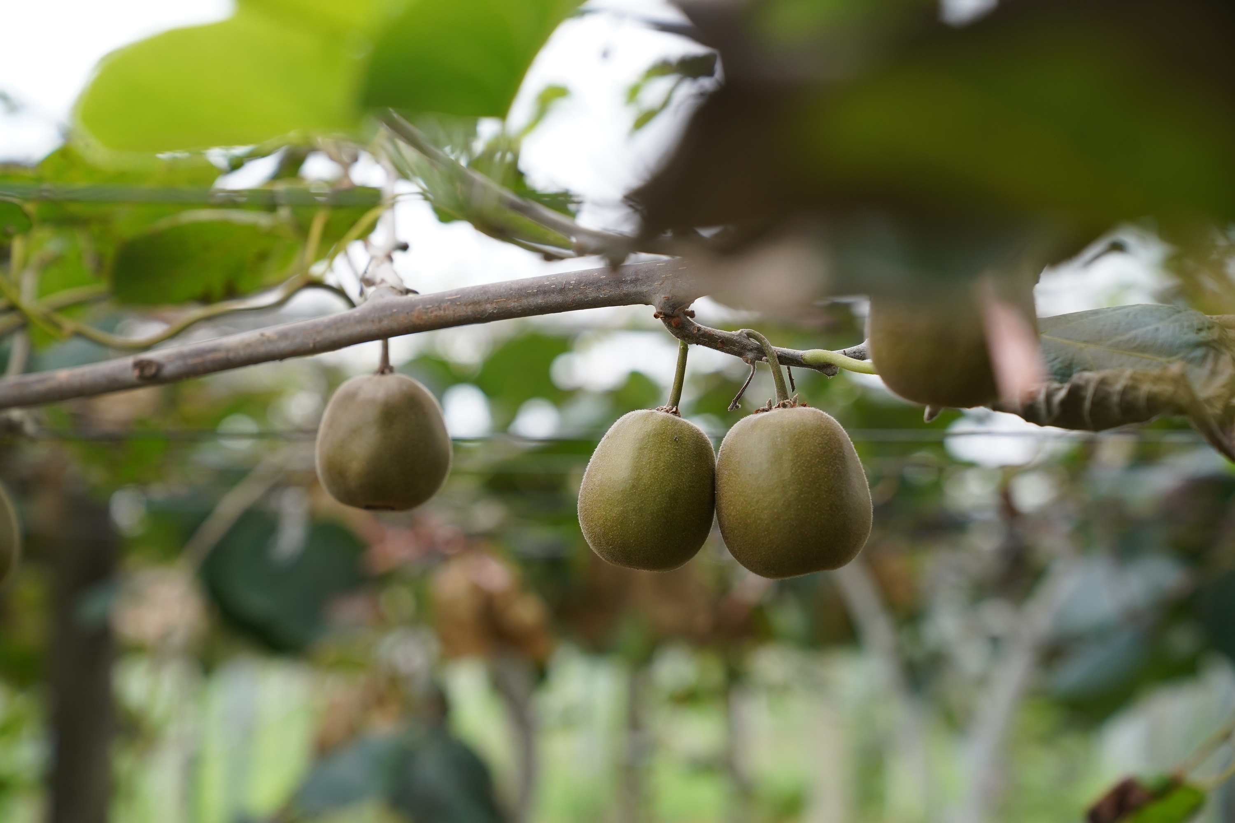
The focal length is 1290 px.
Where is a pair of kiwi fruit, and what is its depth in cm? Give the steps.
Location: (741, 486)
Opposite edges: (581, 491), (870, 491)
Apparent size = 870 - 581 = 289 px
True size ~ 10.2 cm
Depth = focal length * true size / apparent size = 1290 * 10.2 / 289 = 45.5 cm
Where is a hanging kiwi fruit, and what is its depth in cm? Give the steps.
Location: (791, 487)
Opposite edges: (761, 335), (808, 571)
Apparent size = sqrt((808 - 761)**2 + (571 - 335)**2) = 241 px
True size ~ 8.3 cm
Depth = focal length * true size / apparent size = 1290 * 8.3 / 241 = 44.4 cm
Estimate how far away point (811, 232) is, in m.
0.208
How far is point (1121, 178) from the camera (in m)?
0.194
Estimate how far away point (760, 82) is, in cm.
20.1
